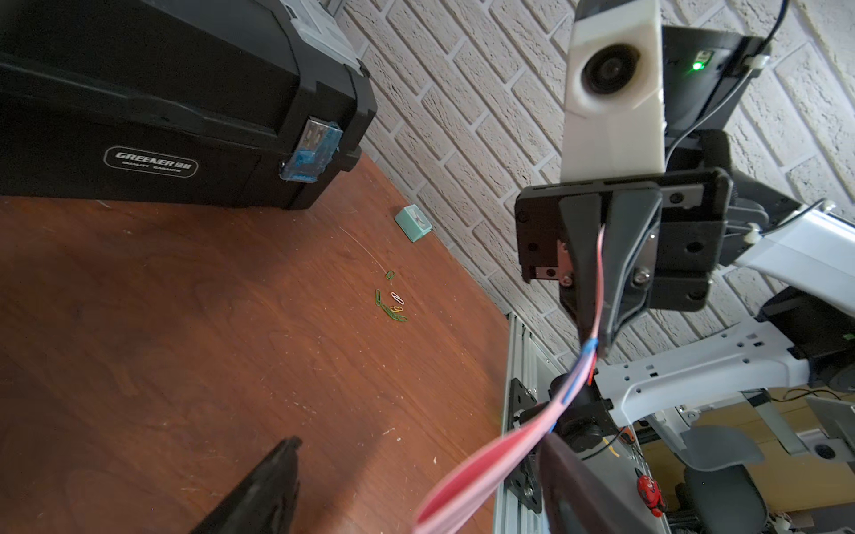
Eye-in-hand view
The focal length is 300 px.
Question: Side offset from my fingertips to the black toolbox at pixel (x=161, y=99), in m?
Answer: I'd say 0.181m to the left.

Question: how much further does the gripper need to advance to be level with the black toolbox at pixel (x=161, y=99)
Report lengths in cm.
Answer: I'd say 17.8cm.

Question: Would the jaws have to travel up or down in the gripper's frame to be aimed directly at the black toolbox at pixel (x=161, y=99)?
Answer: Shift up.

